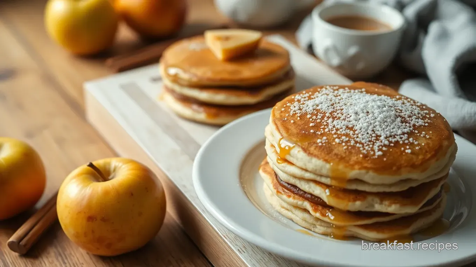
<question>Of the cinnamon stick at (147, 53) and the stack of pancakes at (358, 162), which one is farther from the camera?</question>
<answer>the cinnamon stick</answer>
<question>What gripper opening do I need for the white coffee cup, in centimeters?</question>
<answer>7.9 centimeters</answer>
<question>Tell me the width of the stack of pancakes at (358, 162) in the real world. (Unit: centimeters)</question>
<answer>11.6 centimeters</answer>
